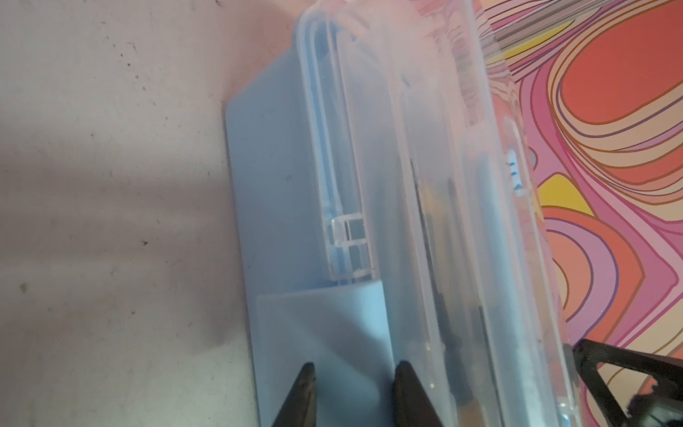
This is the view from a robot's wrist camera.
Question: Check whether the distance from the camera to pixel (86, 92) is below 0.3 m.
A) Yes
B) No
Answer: A

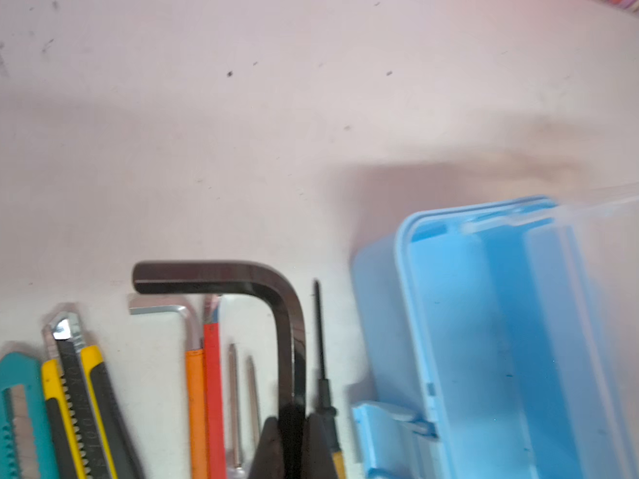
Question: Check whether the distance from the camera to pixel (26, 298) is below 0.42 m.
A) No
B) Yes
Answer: B

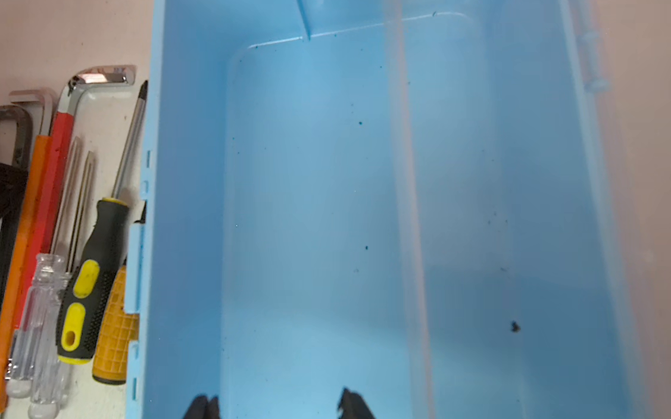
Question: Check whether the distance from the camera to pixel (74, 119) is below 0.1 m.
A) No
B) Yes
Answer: A

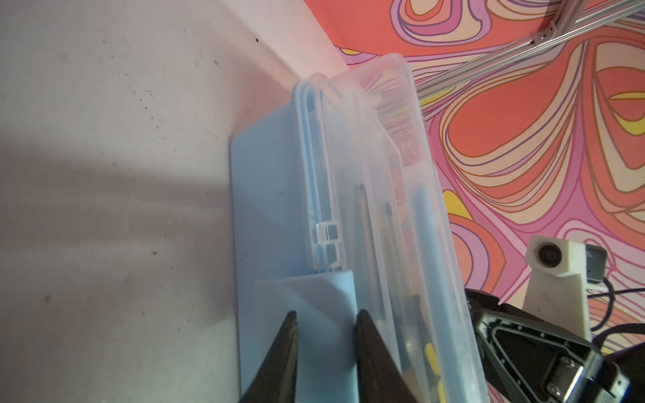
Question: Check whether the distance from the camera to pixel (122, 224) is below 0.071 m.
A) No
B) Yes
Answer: A

